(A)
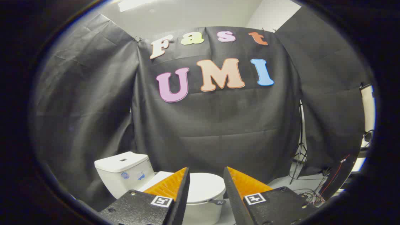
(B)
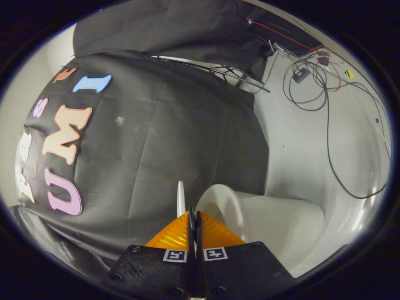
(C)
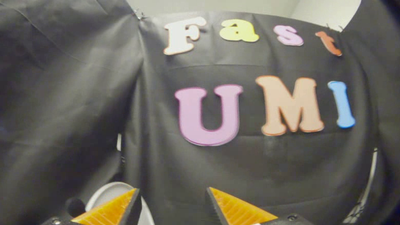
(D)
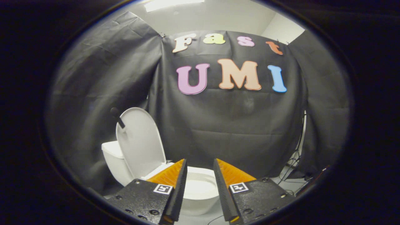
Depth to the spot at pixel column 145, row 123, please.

Approx. 54.8cm.

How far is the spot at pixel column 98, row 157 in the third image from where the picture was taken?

Approx. 52.5cm.

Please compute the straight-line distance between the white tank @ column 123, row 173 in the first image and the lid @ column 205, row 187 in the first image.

Approx. 38.8cm.

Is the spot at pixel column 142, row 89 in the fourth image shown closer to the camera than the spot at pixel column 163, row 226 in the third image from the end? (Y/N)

N.

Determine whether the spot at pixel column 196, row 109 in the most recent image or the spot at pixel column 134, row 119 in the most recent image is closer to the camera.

The spot at pixel column 134, row 119 in the most recent image.

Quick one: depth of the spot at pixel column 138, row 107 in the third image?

Approx. 77.3cm.

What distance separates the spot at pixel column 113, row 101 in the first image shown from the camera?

Approx. 69.3cm.

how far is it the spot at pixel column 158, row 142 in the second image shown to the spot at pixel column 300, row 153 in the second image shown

Approx. 55.9cm.

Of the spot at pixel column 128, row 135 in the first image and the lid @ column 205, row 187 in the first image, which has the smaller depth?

The lid @ column 205, row 187 in the first image.

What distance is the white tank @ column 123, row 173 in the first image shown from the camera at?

Approx. 36.1cm.

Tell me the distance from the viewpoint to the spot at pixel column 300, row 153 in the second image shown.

Approx. 41.1cm.

